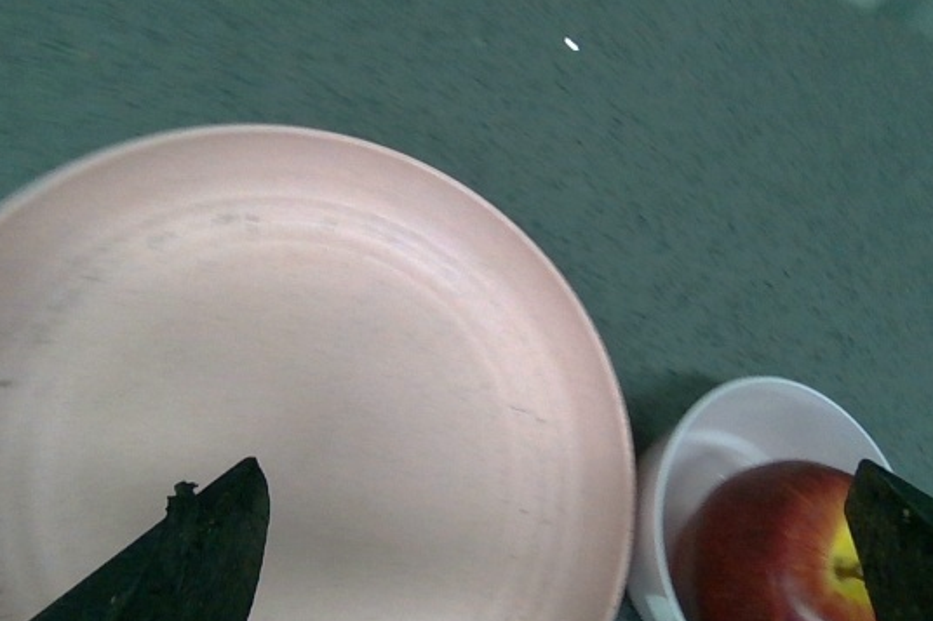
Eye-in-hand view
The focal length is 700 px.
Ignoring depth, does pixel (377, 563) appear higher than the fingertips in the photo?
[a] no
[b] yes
[a] no
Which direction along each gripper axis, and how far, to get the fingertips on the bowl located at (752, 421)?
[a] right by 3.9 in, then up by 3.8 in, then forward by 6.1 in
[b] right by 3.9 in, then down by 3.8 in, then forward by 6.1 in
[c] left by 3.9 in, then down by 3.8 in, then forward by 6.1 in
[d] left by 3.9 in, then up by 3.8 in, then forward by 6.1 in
[b] right by 3.9 in, then down by 3.8 in, then forward by 6.1 in
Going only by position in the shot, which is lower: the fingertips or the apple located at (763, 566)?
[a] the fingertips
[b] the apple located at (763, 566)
[b] the apple located at (763, 566)
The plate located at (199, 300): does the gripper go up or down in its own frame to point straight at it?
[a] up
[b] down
[b] down
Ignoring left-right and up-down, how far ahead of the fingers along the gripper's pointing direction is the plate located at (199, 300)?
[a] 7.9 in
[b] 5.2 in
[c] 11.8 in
[b] 5.2 in
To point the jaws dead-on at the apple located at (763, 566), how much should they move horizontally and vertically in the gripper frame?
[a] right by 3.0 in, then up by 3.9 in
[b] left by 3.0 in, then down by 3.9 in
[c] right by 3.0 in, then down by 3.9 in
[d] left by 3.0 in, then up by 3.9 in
[c] right by 3.0 in, then down by 3.9 in
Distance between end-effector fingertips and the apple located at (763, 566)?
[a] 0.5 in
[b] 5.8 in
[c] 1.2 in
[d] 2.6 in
[b] 5.8 in
